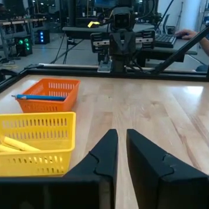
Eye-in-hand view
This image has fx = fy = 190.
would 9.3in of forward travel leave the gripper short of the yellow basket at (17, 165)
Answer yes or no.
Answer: No
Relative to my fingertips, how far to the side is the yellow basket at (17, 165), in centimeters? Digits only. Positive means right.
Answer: -13.6
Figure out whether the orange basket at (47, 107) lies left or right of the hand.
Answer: left
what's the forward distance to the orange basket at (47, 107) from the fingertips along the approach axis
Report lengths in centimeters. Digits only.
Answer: 28.5
